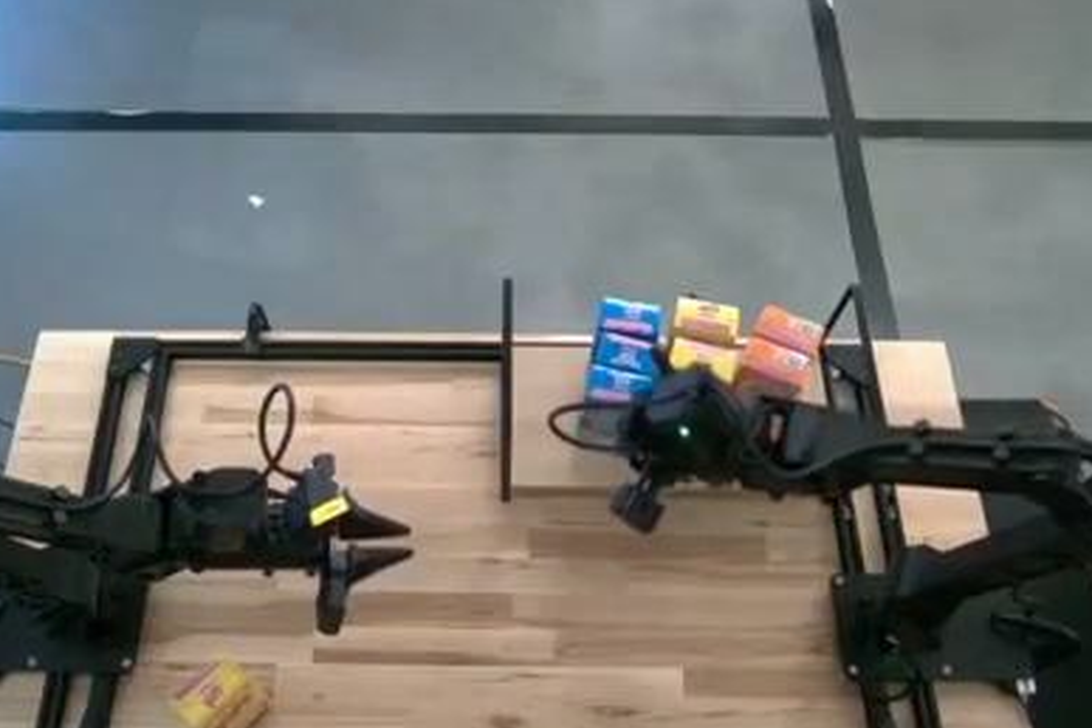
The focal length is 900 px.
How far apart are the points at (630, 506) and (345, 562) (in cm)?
28.8
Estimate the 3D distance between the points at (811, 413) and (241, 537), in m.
0.513
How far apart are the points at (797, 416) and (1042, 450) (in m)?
0.187
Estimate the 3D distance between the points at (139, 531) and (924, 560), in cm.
76.2
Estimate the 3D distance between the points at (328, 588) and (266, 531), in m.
0.083
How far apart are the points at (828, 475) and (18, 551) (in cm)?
74.8
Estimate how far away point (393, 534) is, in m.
0.923
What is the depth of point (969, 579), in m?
0.842
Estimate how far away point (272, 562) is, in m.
0.859
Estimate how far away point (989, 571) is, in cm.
81.6
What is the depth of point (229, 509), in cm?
77.3
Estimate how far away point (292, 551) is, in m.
0.849
